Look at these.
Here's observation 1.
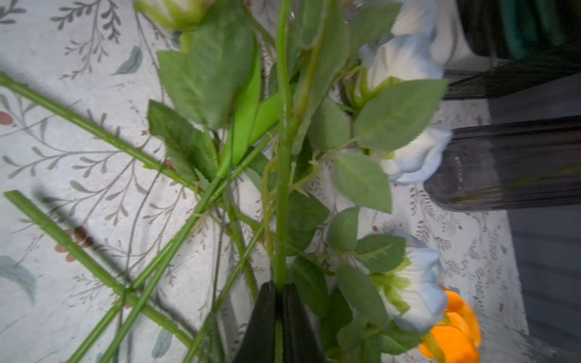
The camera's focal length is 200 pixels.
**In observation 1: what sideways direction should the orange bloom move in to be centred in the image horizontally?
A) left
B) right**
A

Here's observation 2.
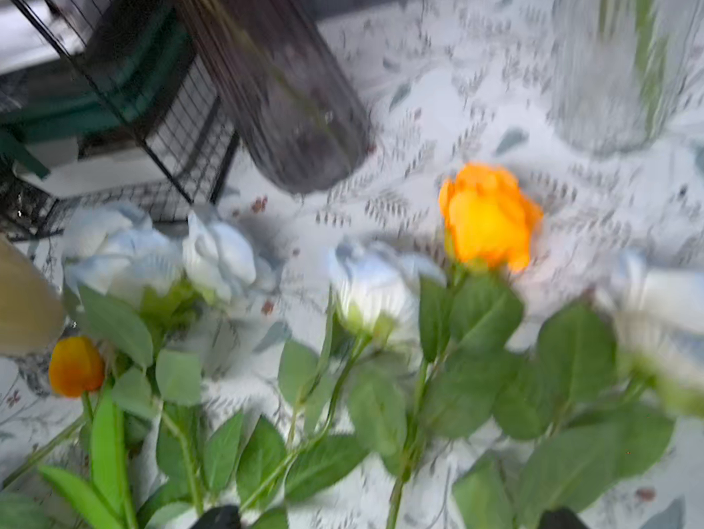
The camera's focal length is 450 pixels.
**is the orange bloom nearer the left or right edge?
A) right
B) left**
A

